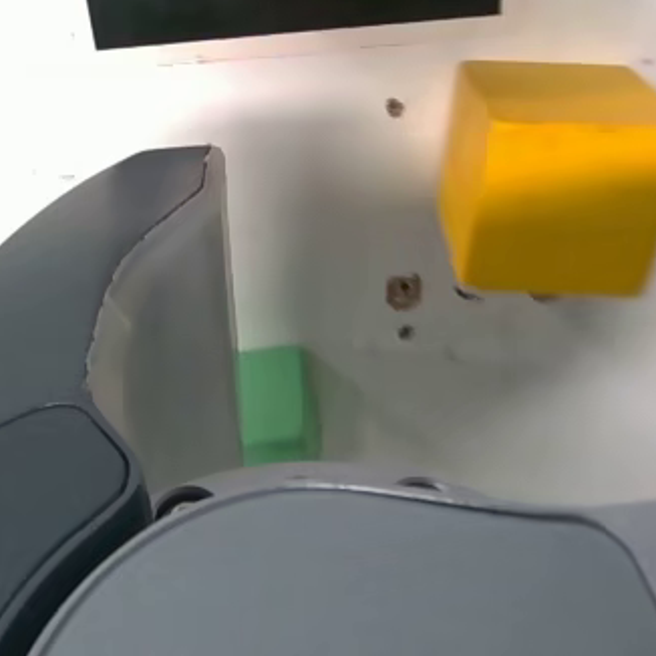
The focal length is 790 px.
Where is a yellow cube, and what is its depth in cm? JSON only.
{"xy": [562, 174], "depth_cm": 15.8}
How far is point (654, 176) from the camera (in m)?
0.156
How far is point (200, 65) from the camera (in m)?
0.195
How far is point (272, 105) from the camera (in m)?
0.198
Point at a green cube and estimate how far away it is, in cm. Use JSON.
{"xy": [276, 403], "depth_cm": 21.8}
